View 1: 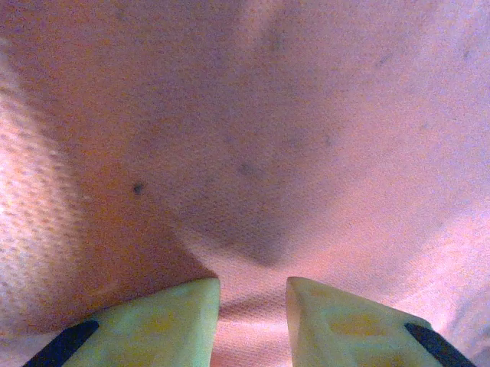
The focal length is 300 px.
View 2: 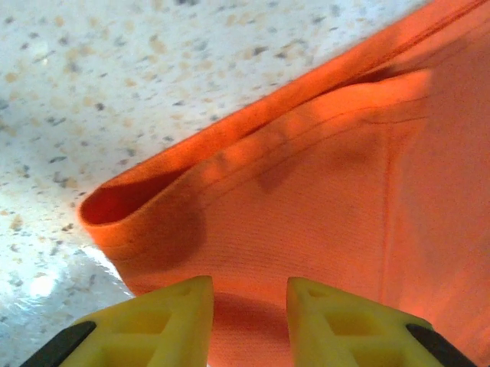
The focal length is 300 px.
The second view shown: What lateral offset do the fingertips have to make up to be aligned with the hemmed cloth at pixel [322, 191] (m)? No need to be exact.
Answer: Right by 0.03 meters
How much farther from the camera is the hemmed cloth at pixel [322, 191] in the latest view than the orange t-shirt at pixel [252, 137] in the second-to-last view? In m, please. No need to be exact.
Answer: 0.05 meters
